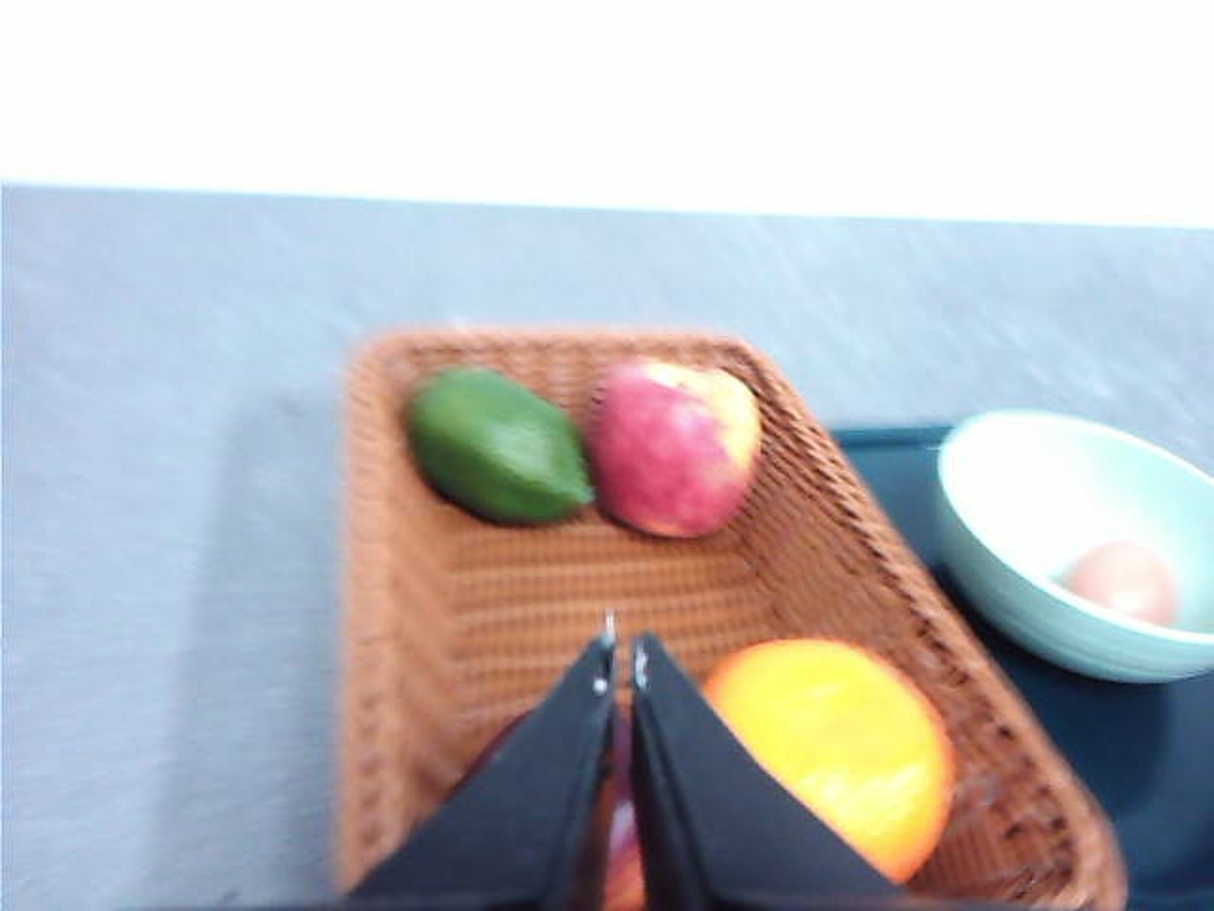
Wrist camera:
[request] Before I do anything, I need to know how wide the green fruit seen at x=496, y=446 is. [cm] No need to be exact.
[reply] 6 centimeters.
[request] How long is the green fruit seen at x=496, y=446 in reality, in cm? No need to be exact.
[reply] 8 centimeters.
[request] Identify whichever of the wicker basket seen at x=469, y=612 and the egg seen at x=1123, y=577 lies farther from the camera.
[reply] The egg.
